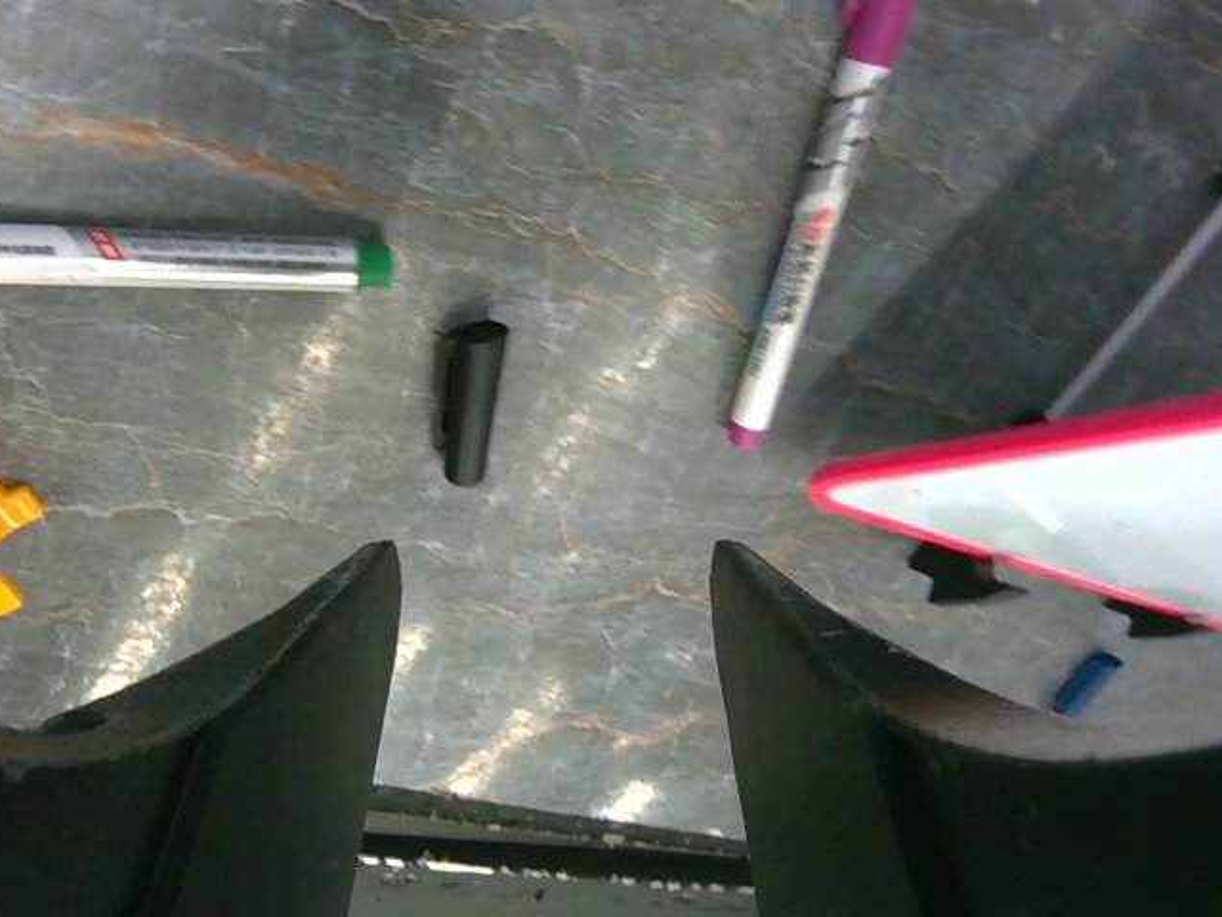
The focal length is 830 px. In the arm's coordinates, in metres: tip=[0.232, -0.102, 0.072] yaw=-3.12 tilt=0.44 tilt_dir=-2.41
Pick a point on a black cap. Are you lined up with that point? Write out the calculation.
Black cap: at (468, 400)
Spot straight below the gripper: (474, 412)
Error right in the picture: about -0.001 m
Error up in the picture: about 0.003 m
Picture right, in the arm's axes = (cos(yaw), sin(yaw)) = (cos(-3.12), sin(-3.12)) = (-1.000, -0.022)
Picture up, in the arm's axes = (-sin(yaw), cos(yaw)) = (0.022, -1.000)
Move = error right * picture right + error up * picture up = -0.001 * (-1.000, -0.022) + 0.003 * (0.022, -1.000) = (0.001, -0.003) m
New position = tip + move = (0.232, -0.102) + (0.001, -0.003) = (0.233, -0.105) m
Distance to move = sqrt(0.001^2 + (-0.003)^2) = 0.003 m
Lined up (within 0.02 m)? 0.003 < 0.02, so yes
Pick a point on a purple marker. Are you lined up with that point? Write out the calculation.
Purple marker: at (812, 230)
Spot straight below the gripper: (474, 412)
Error right in the picture: about 0.084 m
Error up in the picture: about 0.034 m
Picture right, in the arm's axes = (cos(yaw), sin(yaw)) = (cos(-3.12), sin(-3.12)) = (-1.000, -0.022)
Picture up, in the arm's axes = (-sin(yaw), cos(yaw)) = (0.022, -1.000)
Move = error right * picture right + error up * picture up = 0.084 * (-1.000, -0.022) + 0.034 * (0.022, -1.000) = (-0.083, -0.036) m
New position = tip + move = (0.232, -0.102) + (-0.083, -0.036) = (0.149, -0.138) m
Distance to move = sqrt((-0.083)^2 + (-0.036)^2) = 0.090 m
Lined up (within 0.02 m)? 0.090 >= 0.02, so no
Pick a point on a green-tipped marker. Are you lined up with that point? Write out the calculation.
Green-tipped marker: at (58, 253)
Spot straight below the gripper: (474, 412)
Error right in the picture: about -0.073 m
Error up in the picture: about 0.049 m
Picture right, in the arm's axes = (cos(yaw), sin(yaw)) = (cos(-3.12), sin(-3.12)) = (-1.000, -0.022)
Picture up, in the arm's axes = (-sin(yaw), cos(yaw)) = (0.022, -1.000)
Move = error right * picture right + error up * picture up = -0.073 * (-1.000, -0.022) + 0.049 * (0.022, -1.000) = (0.074, -0.047) m
New position = tip + move = (0.232, -0.102) + (0.074, -0.047) = (0.306, -0.149) m
Distance to move = sqrt(0.074^2 + (-0.047)^2) = 0.088 m
Lined up (within 0.02 m)? 0.088 >= 0.02, so no
